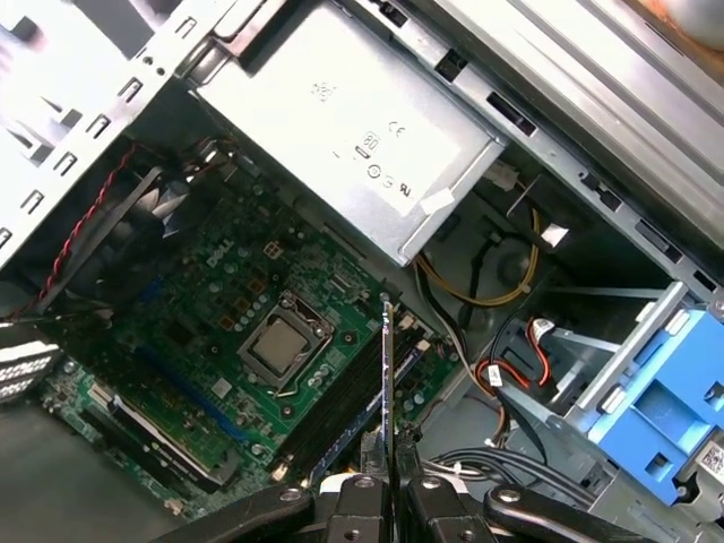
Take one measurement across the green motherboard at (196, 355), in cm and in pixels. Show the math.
Actual size ≈ 24.2 cm
Endpoints: (109, 456), (311, 225)
Size in the image = √((311 - 109)² + (456 - 225)²) = 307 px
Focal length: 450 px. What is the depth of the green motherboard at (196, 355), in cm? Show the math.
Distance from the camera = focal length · actual size / size in the image = 450 · 24.2 / 307 = 35.5 cm
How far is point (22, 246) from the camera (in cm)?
19.9
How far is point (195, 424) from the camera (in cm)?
31.5
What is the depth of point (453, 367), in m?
0.358
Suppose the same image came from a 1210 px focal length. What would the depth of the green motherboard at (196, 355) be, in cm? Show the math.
Distance from the camera = focal length · actual size / size in the image = 1210 · 24.2 / 307 = 95.4 cm
